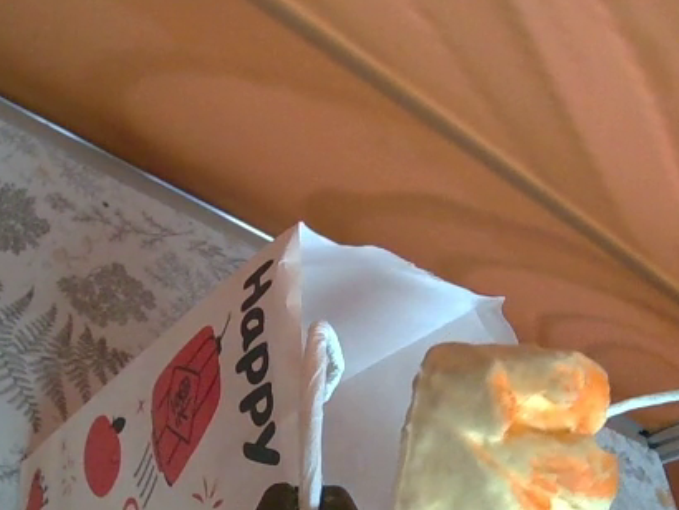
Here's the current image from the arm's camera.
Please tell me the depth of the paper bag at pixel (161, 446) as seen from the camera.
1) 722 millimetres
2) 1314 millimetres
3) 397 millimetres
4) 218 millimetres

4

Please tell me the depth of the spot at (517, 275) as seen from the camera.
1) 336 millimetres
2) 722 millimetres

2

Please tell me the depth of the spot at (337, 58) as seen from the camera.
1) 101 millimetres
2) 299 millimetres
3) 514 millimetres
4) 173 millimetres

3

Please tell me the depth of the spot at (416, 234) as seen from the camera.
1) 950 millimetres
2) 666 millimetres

2

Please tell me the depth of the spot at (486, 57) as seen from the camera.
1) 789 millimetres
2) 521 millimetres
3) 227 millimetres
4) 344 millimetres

2

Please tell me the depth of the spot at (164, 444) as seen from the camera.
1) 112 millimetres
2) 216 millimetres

2

